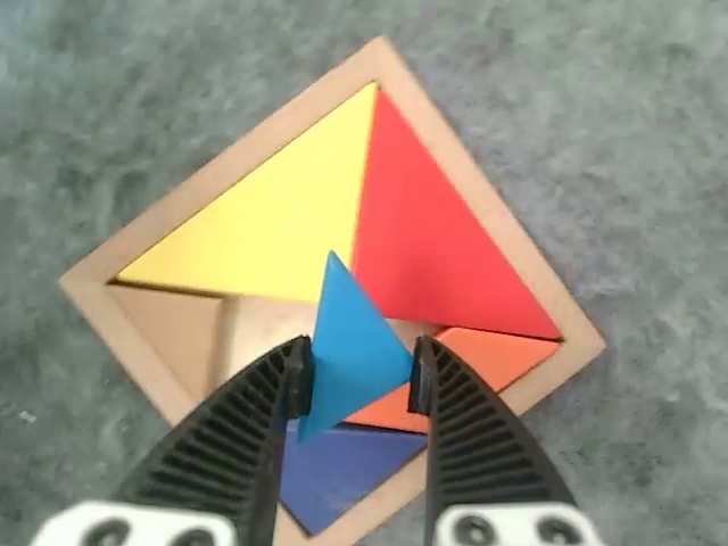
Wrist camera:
* **distance from camera to point 129,497:** 3.0 in
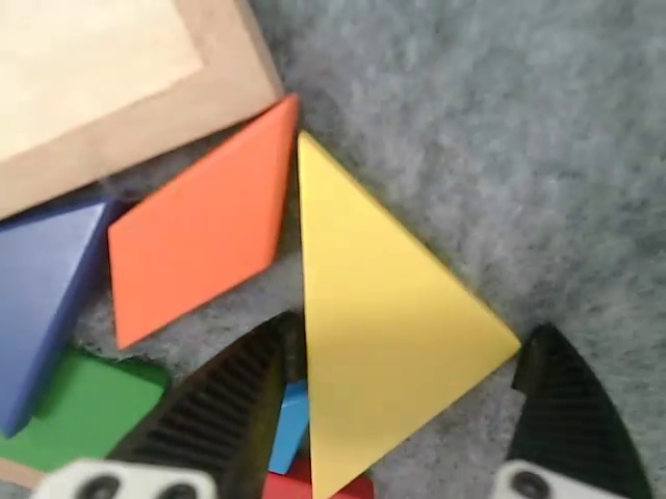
* **distance from camera to point 555,24:** 3.3 in
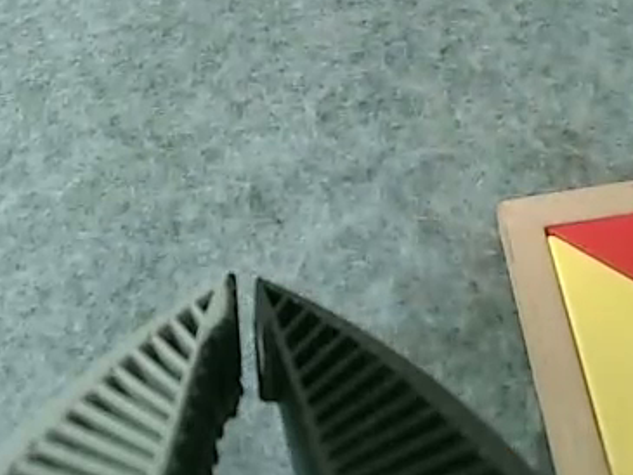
* **distance from camera to point 97,288:** 8.9 in
